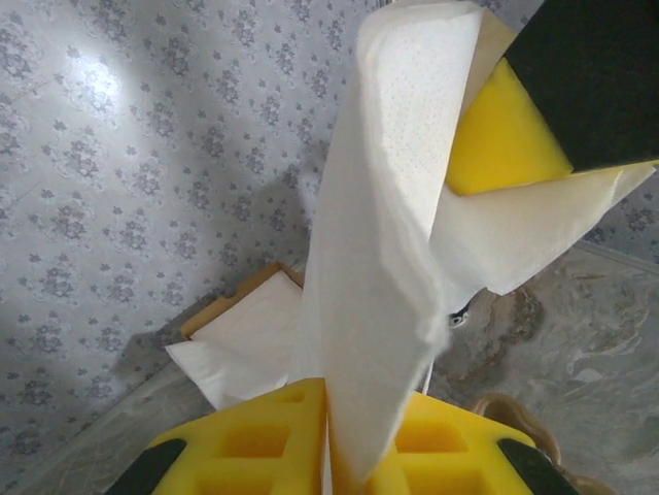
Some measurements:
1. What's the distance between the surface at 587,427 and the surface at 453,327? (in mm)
Around 213mm.
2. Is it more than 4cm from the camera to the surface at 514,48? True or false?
true
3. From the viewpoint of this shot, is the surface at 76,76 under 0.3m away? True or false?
false
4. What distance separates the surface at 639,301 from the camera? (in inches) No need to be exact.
About 24in.
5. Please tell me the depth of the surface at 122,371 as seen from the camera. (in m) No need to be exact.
Estimated at 0.66m.
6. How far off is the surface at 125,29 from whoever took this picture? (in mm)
Somewhere near 499mm.
